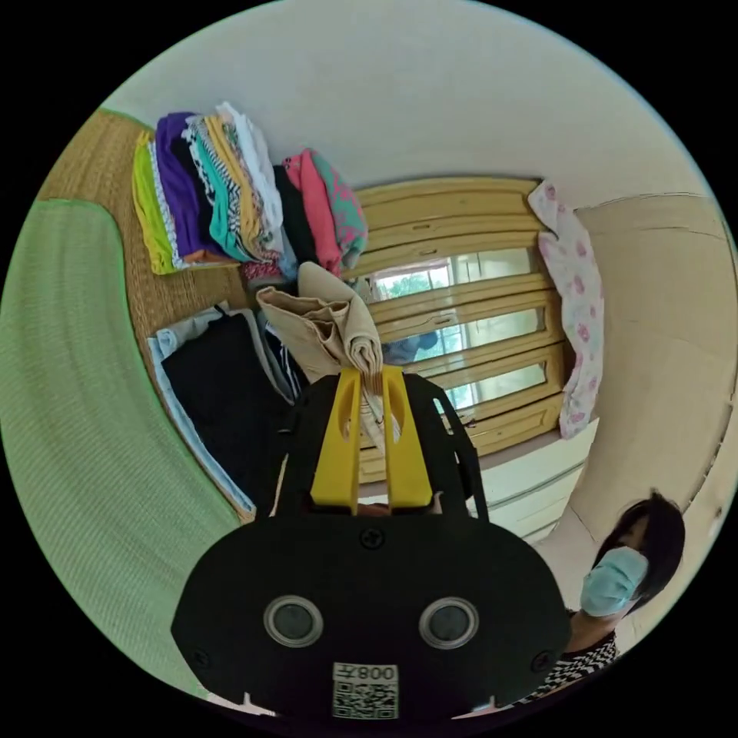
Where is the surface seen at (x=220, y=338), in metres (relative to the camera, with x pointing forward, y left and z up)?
(0.410, 0.345, 0.085)

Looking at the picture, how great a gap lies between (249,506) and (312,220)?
37.93 inches

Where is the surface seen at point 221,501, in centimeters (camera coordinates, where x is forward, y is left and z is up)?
(38.5, 36.0, -29.5)

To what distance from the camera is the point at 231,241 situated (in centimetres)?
36.4

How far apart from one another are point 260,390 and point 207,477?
26.6 centimetres

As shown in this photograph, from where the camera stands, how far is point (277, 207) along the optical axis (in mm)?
394

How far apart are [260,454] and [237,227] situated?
542mm

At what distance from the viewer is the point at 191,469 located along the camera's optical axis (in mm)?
341

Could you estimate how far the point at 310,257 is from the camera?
0.742 metres

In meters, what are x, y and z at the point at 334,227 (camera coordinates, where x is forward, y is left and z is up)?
(0.730, 0.154, 0.586)

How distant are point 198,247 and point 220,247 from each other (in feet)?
0.183

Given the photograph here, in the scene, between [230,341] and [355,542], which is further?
[230,341]

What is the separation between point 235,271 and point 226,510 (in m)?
0.759

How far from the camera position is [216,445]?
379 millimetres

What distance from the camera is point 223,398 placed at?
1.357ft

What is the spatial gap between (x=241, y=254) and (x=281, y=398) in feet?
1.470

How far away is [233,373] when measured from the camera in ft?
1.478

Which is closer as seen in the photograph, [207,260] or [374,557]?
[374,557]

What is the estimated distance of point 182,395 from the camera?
0.321 metres

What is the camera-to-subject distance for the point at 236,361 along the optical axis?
18.15 inches

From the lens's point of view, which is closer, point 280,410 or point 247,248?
point 247,248

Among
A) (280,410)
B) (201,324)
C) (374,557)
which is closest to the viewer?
(374,557)

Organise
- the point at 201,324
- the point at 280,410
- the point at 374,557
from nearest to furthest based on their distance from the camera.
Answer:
the point at 374,557
the point at 201,324
the point at 280,410
